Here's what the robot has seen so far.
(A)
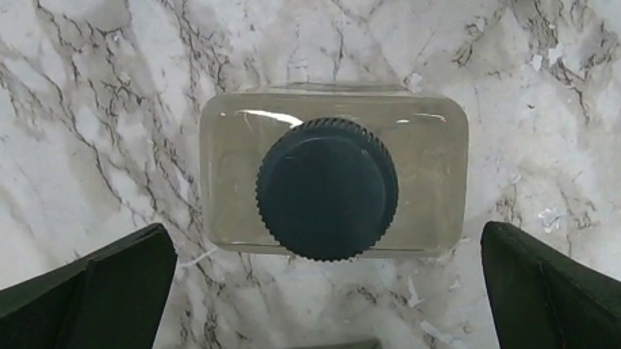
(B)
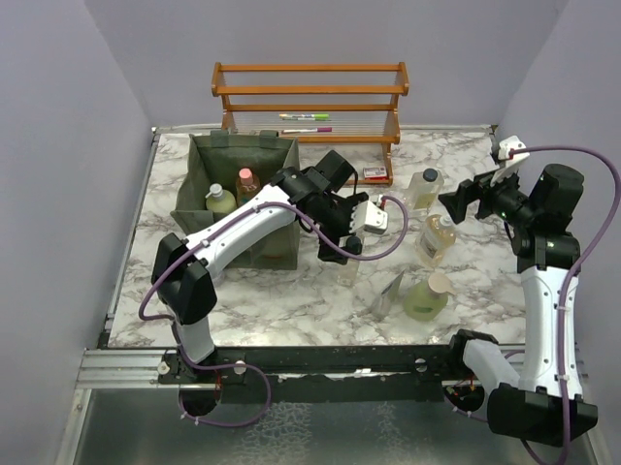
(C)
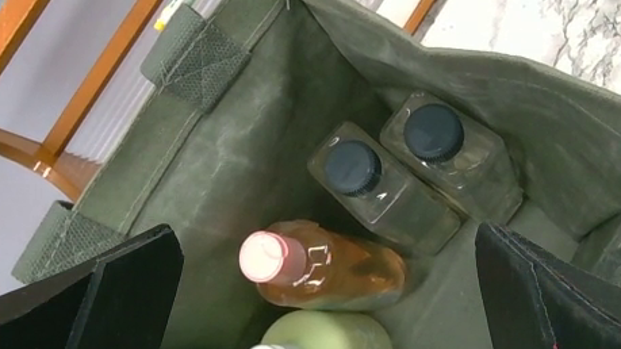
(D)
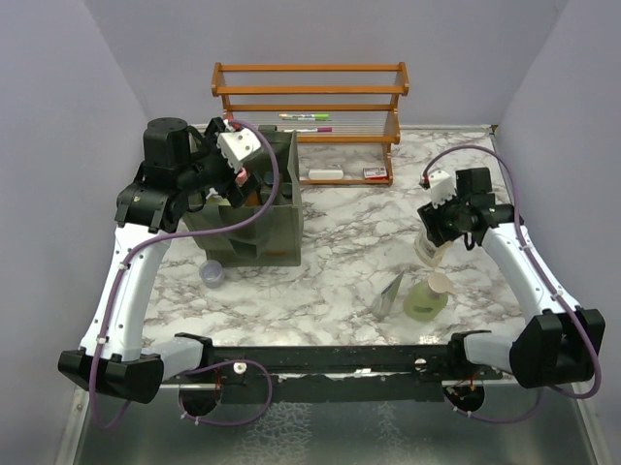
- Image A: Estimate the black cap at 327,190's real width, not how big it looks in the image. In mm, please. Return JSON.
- {"answer_mm": 34}
